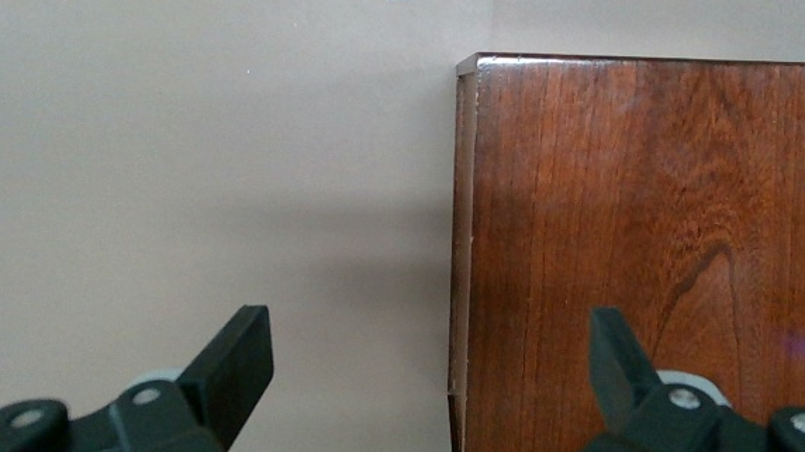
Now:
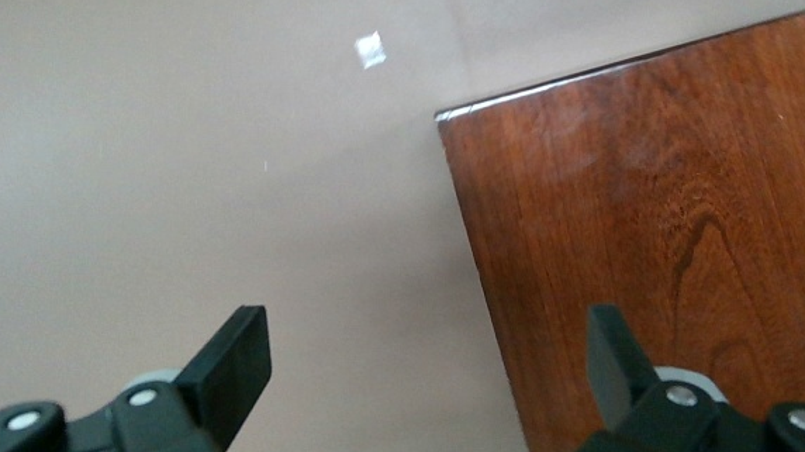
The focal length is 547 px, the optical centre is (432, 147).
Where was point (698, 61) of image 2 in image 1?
[763, 83]
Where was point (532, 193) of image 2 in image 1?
[555, 169]
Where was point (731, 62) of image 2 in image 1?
[794, 94]
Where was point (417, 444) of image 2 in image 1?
[322, 408]
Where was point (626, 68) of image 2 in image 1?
[690, 67]
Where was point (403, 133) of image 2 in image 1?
[405, 81]
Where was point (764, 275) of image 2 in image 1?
[757, 320]
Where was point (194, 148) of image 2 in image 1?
[174, 29]
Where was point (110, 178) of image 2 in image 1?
[68, 33]
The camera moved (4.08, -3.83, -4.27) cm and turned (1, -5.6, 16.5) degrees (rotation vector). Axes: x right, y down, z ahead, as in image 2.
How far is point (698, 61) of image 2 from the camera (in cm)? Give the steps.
Match in image 1: (763, 83)
Lens distortion: small
Corrected for the turn = (763, 83) rotated by (-1, 5.6, -16.5) degrees = (805, -16)
Parallax in x = 805 − 698 = 107 px
Pixels from centre = 805 − 432 = 373 px
Depth = (focal length × move right − pixels from centre × move ahead) ÷ parallax = (547 × 4.08 − 373 × (-4.27)) ÷ 107 = (2231.76 − (-1592.71)) ÷ 107 = 3824.47 ÷ 107 = 35.7 cm
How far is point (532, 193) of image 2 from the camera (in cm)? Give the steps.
Match in image 1: (555, 169)
Lens distortion: small
Corrected for the turn = (555, 169) rotated by (-1, 5.6, -16.5) degrees = (615, 135)
Parallax in x = 615 − 532 = 83 px
Pixels from centre = 615 − 432 = 183 px
Depth = (focal length × move right − pixels from centre × move ahead) ÷ parallax = (547 × 4.08 − 183 × (-4.27)) ÷ 83 = (2231.76 − (-781.41)) ÷ 83 = 3013.17 ÷ 83 = 36.3 cm
